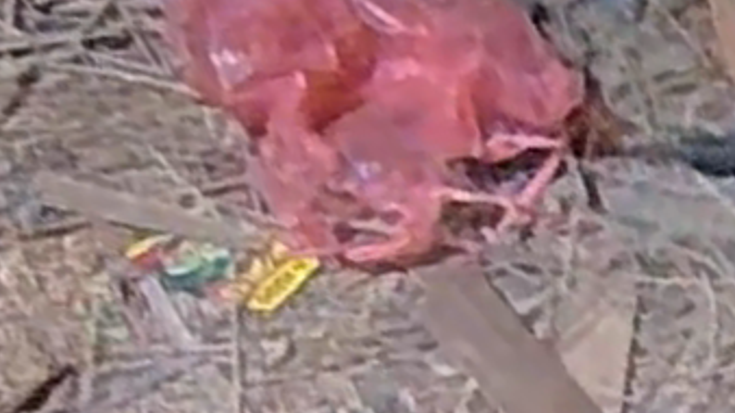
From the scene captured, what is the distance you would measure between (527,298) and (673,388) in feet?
0.410

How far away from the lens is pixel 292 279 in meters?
1.145

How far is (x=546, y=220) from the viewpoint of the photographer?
46.81 inches

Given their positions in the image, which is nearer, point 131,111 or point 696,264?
point 696,264

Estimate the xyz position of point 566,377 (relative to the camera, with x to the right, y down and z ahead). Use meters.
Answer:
(0.136, 0.117, 1.104)

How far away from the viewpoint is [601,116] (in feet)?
4.123

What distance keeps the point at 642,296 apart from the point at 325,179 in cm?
24.4

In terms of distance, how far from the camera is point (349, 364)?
1.111 m

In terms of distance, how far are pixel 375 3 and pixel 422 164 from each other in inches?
5.46

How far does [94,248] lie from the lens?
1170 mm

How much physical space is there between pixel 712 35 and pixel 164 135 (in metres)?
0.454

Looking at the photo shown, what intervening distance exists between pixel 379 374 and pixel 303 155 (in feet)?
0.597

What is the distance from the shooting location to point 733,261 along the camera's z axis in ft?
3.804

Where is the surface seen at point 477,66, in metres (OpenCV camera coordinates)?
(0.084, -0.107, 1.237)

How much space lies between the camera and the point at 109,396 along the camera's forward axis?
3.589ft

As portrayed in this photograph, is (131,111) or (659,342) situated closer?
(659,342)

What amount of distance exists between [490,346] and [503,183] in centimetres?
14.1

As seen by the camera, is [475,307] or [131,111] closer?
[475,307]

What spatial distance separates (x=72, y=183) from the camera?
1.218m

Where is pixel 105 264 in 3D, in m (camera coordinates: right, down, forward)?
(-0.183, 0.041, 1.165)

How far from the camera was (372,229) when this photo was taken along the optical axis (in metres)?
1.170
